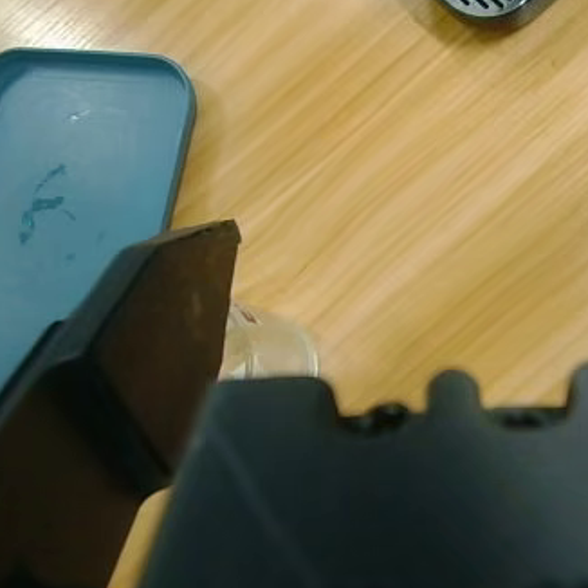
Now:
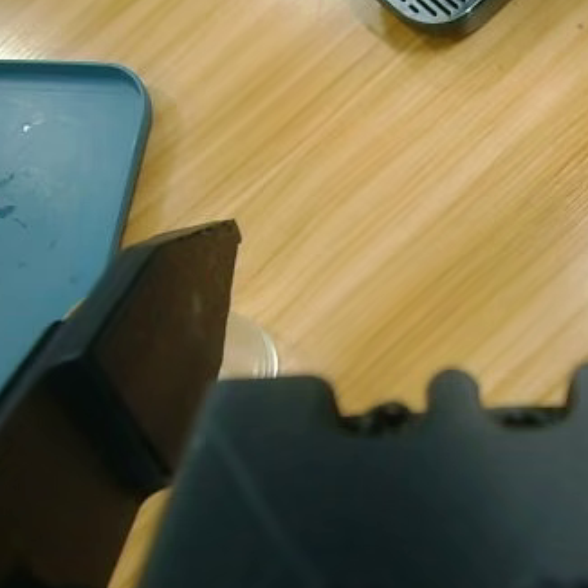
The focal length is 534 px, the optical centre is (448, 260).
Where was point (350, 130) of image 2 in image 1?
[395, 128]
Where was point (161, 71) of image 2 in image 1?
[205, 62]
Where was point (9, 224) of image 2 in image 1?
[59, 215]
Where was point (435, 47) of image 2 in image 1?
[485, 41]
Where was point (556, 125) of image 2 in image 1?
out of view
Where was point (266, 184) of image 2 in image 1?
[308, 182]
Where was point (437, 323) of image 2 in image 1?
[479, 332]
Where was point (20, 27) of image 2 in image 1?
[66, 15]
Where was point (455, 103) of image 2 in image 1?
[504, 101]
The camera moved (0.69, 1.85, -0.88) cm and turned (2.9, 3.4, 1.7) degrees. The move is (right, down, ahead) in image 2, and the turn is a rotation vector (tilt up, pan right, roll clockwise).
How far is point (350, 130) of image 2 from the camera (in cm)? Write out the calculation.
In image 1: (395, 128)
Lens distortion: small
With the camera's turn undone = (395, 128) rotated by (-2.9, -3.4, -1.7) degrees = (360, 158)
Shift in y = 158 − 130 = 28 px
Pixels from centre = 158 − 260 = -102 px
Depth = (focal length × move down − pixels from centre × move ahead) / shift = (534 × 1.85 − (-102) × (-0.88)) / 28 = (987.9 − 89.76) / 28 = 898.14 / 28 = 32.1 cm
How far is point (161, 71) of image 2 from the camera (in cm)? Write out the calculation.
In image 1: (205, 62)
Lens distortion: small
With the camera's turn undone = (205, 62) rotated by (-2.9, -3.4, -1.7) degrees = (165, 95)
Shift in y = 95 − 71 = 24 px
Pixels from centre = 95 − 260 = -165 px
Depth = (focal length × move down − pixels from centre × move ahead) / shift = (534 × 1.85 − (-165) × (-0.88)) / 24 = (987.9 − 145.2) / 24 = 842.7 / 24 = 35.1 cm
